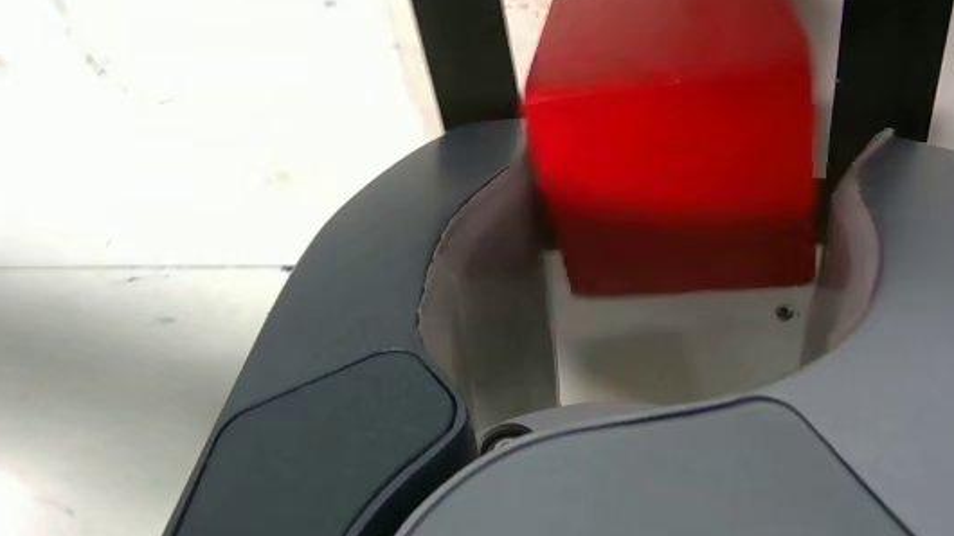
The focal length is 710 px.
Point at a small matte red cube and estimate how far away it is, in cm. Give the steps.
Location: (672, 101)
Edge pixels: (528, 139), (812, 122)
Apparent span = sqrt((812 - 528)^2 + (139 - 122)^2) = 285 px
Actual span: about 3.8 cm
Depth = focal length * actual span / apparent span = 710 * 3.8 / 285 = 9.5 cm
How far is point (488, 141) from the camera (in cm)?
11.5
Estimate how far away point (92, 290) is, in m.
0.205
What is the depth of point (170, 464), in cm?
25.8
